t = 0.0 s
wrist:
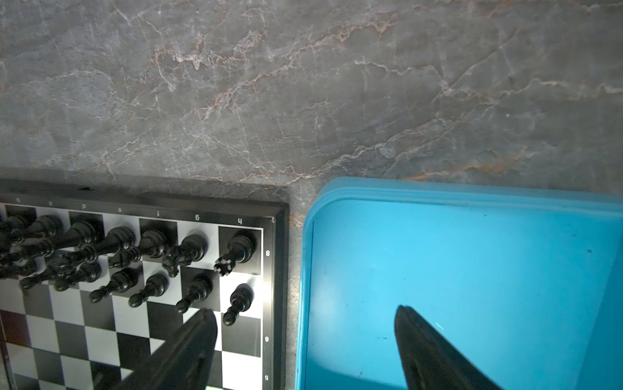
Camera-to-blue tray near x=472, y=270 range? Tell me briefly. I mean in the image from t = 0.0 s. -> 14.4 centimetres from the camera.
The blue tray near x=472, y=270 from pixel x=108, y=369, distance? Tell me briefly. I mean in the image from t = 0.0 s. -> Roughly 30.1 centimetres.
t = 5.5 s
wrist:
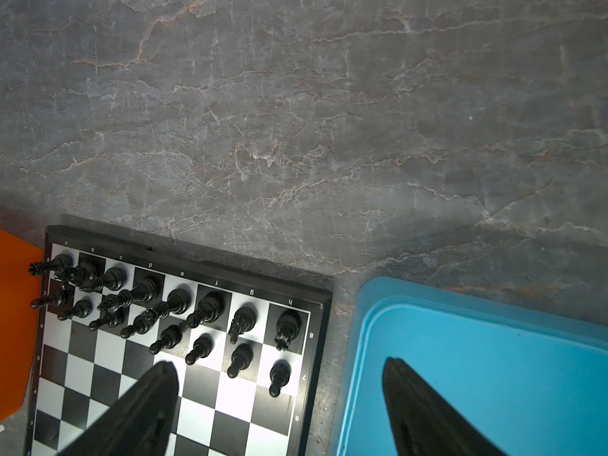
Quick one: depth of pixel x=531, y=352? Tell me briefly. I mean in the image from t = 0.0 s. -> Looks like 14.6 centimetres.
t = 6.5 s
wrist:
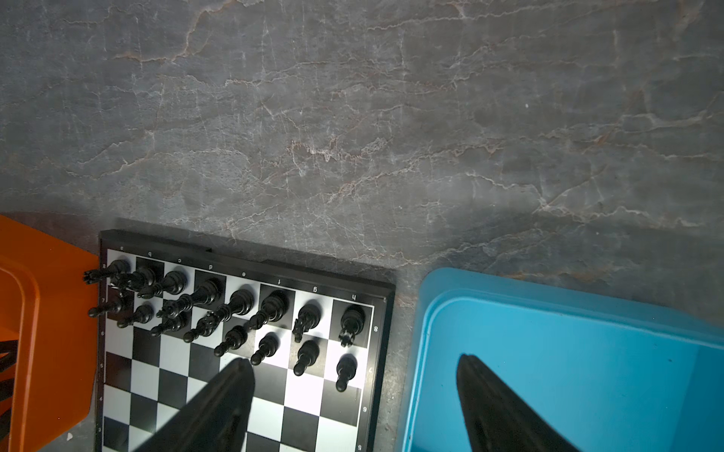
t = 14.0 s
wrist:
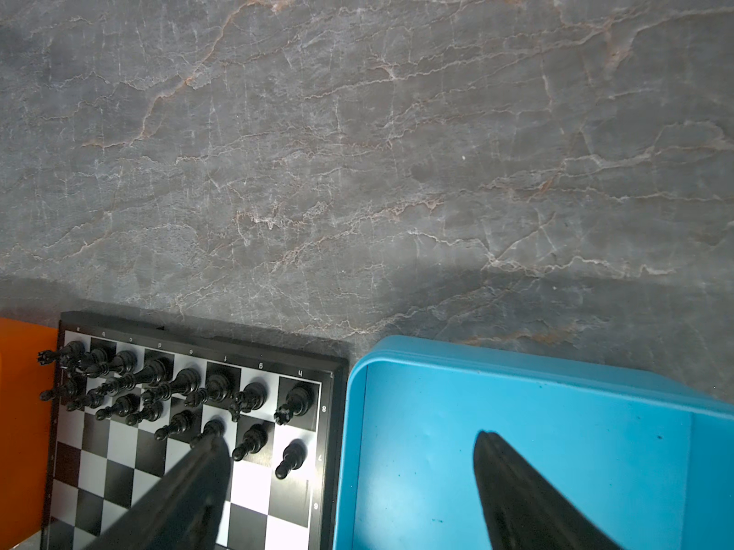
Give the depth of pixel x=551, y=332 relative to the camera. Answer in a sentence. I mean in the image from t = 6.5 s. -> It's about 18.3 centimetres away.
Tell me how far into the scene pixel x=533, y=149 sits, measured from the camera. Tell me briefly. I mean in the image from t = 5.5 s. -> Roughly 18.9 centimetres from the viewpoint.
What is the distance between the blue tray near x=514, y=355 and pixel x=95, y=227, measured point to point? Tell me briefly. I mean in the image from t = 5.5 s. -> approx 36.4 centimetres
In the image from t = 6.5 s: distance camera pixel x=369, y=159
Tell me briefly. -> 20.1 centimetres.
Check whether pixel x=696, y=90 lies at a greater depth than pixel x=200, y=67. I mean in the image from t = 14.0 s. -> No
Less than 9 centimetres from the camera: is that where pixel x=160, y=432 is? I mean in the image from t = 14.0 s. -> No
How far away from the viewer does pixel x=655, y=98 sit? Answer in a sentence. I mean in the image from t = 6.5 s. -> It's 16.4 centimetres away.
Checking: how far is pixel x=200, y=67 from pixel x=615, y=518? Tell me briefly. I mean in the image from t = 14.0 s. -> Approximately 42.1 centimetres.
